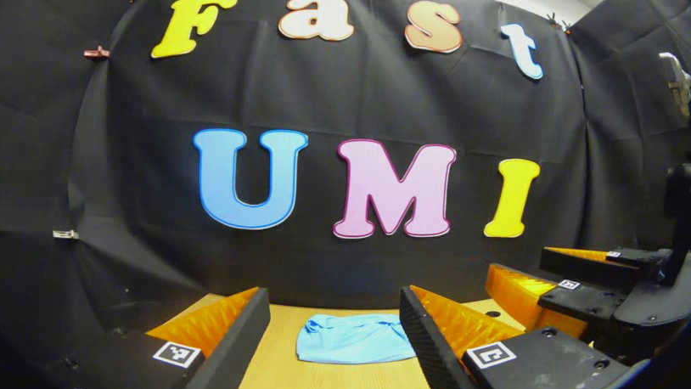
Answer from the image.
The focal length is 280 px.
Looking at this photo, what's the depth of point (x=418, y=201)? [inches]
30.7
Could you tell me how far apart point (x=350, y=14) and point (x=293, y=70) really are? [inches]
12.6
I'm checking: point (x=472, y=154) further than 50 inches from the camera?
No
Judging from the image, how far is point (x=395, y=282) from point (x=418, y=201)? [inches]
11.7
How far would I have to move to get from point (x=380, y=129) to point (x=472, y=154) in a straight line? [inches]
12.0
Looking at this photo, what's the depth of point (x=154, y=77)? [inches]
26.7
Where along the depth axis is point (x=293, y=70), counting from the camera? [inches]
29.0
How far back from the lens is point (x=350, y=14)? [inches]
29.1
